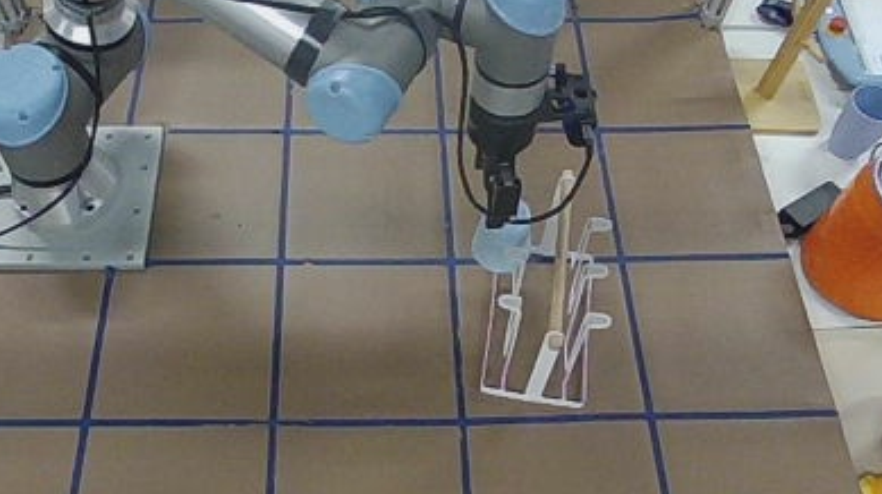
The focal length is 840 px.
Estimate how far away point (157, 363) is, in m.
1.10
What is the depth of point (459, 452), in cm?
104.0
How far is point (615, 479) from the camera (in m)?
1.02
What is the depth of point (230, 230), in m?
1.21
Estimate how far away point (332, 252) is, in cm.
118.7
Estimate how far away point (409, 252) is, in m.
1.19
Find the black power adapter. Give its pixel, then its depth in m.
(790, 220), 1.260 m
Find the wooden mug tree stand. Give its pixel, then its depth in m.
(783, 80), 1.420 m
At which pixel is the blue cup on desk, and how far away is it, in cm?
(871, 109), 130.7 cm
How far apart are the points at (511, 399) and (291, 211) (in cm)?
41.9
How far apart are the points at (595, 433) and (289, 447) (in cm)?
38.4
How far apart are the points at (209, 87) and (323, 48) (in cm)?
67.8
